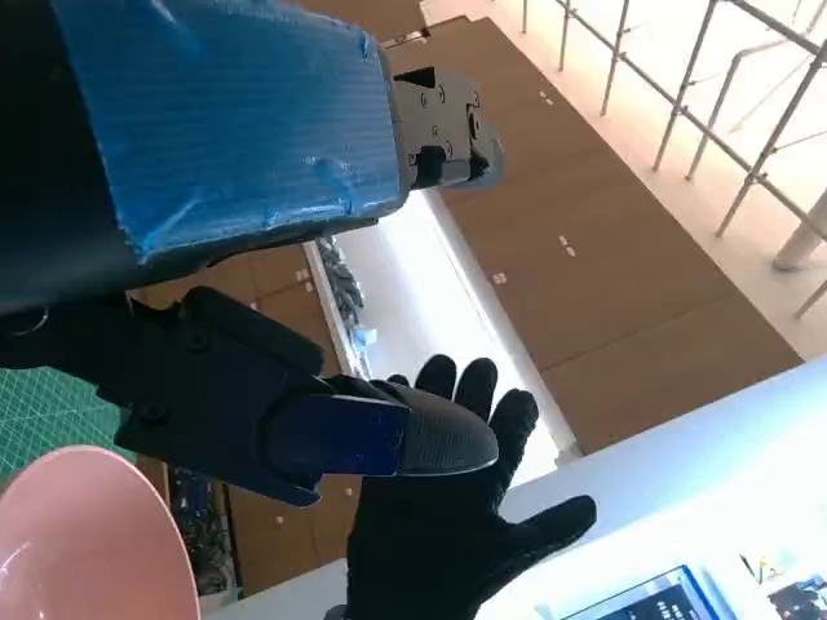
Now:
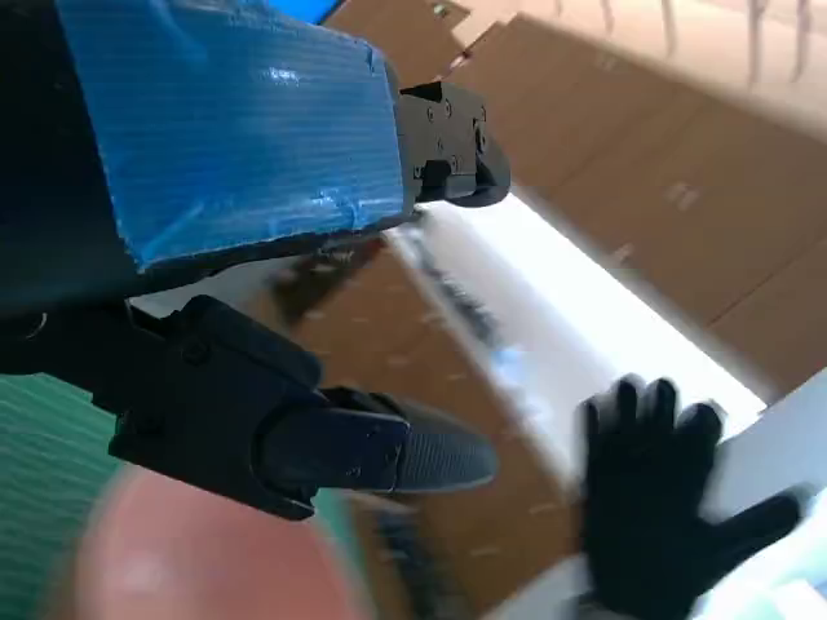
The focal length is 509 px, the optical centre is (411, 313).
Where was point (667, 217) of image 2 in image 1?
[549, 260]
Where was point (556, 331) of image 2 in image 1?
[418, 329]
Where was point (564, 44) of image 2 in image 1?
[517, 64]
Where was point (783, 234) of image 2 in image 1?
[634, 310]
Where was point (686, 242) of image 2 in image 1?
[558, 288]
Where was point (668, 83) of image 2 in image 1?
[591, 141]
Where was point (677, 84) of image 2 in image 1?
[597, 146]
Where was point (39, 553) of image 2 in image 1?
out of view
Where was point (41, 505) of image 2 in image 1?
out of view
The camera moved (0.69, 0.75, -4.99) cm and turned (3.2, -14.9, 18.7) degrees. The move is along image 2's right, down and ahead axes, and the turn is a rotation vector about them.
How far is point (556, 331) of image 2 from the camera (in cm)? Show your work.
In image 1: (418, 329)
Lens distortion: small
Corrected for the turn = (418, 329) rotated by (-3.2, 14.9, -18.7) degrees = (562, 333)
Parallax in x = 562 - 556 = 6 px, too small to triangulate
Estimated depth ≈ 225.4 cm
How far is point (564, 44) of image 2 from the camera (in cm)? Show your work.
In image 1: (517, 64)
Lens distortion: small
Corrected for the turn = (517, 64) rotated by (-3.2, 14.9, -18.7) degrees = (570, 39)
Parallax in x = 570 - 564 = 6 px, too small to triangulate
Estimated depth ≈ 266.5 cm
